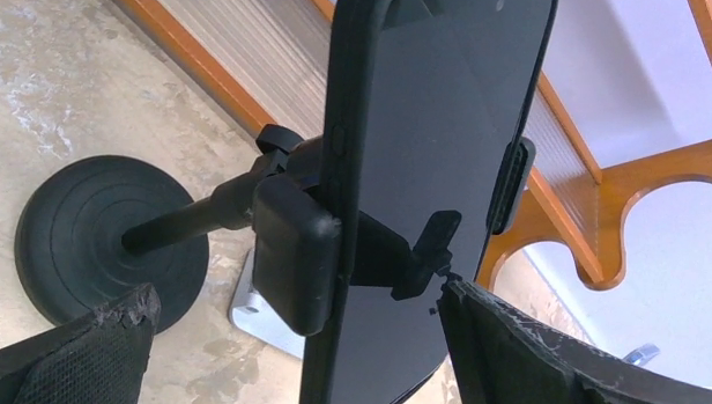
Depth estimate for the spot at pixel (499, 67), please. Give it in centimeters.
12.9
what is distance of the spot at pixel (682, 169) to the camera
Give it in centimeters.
49.1
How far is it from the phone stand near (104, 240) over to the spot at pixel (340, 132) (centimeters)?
22.3
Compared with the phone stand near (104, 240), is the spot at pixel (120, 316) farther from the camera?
no
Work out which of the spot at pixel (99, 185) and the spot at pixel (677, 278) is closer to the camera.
spot at pixel (99, 185)
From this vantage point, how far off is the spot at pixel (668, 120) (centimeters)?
52.8
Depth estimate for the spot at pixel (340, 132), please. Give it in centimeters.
10.1
